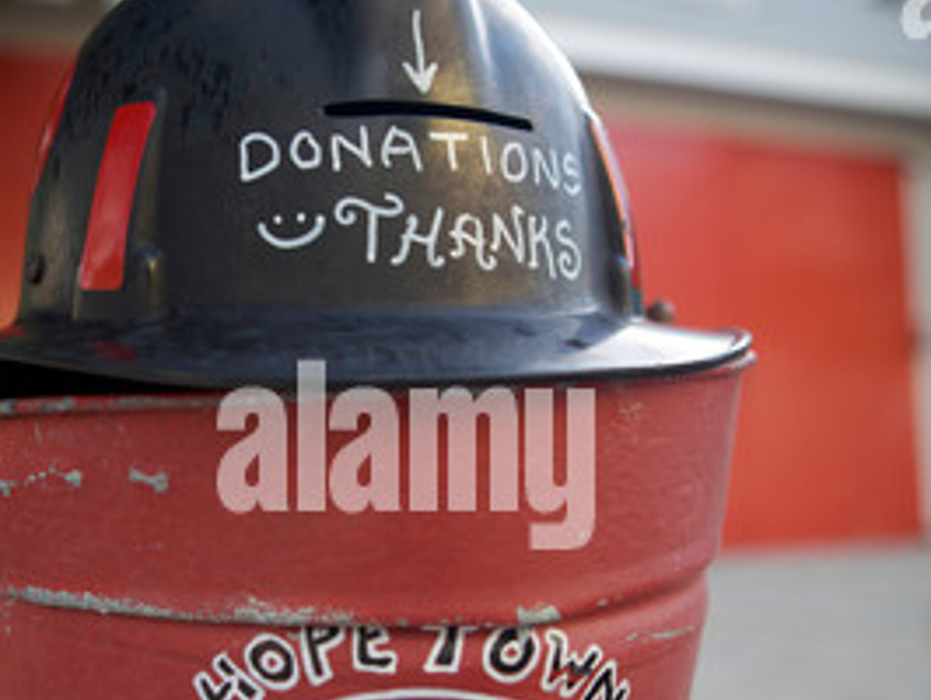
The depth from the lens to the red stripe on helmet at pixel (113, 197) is 604 millimeters.
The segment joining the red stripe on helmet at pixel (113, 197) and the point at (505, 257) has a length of 146 millimeters.
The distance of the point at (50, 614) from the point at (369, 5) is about 250 millimeters.
